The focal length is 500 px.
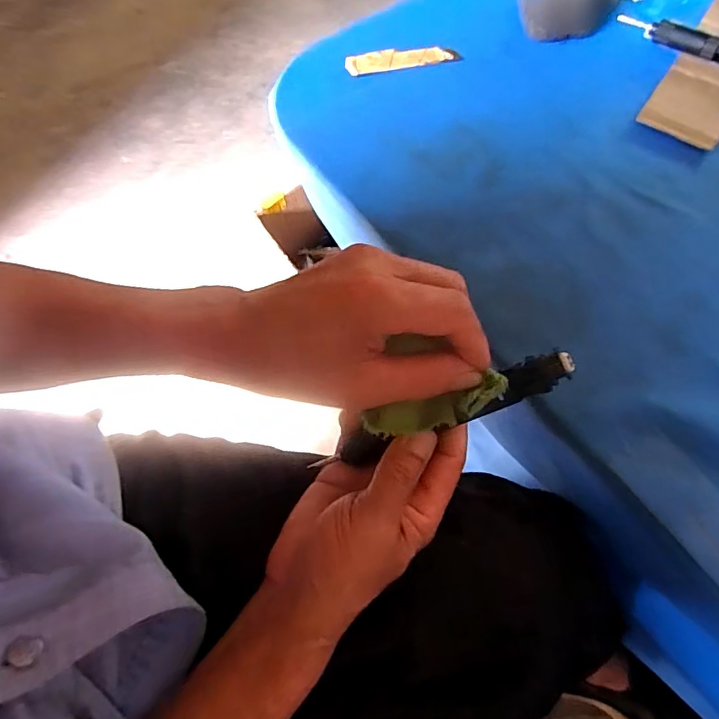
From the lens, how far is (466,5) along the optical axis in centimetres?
47.2

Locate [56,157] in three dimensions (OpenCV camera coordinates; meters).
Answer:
(-0.758, -0.516, 1.319)

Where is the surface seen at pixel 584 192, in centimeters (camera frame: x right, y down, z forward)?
(18.2, -13.5, 38.2)

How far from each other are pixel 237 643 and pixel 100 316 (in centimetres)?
18.6

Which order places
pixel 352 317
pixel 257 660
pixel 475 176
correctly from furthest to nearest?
pixel 475 176
pixel 257 660
pixel 352 317

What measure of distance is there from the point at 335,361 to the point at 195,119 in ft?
4.407

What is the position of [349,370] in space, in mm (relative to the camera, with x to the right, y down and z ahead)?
(-3, 4, 245)

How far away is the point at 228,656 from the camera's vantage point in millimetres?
279

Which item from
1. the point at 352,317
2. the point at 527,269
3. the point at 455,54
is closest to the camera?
the point at 352,317

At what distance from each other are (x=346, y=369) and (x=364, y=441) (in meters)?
0.095

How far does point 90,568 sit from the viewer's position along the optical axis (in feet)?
0.992

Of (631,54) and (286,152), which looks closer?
(631,54)

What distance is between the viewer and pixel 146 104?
1374 mm

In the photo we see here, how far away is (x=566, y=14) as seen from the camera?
45.5 centimetres

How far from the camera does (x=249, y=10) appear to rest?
1.514 m

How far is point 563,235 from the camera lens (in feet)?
1.212

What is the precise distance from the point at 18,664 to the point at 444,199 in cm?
38.0

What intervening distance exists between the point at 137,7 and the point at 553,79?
1564mm

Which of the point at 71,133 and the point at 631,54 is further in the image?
the point at 71,133

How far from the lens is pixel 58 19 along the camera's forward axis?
1.536 meters

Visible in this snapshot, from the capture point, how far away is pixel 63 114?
1388 millimetres

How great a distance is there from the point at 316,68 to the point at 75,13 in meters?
1.550

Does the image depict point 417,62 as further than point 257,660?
Yes
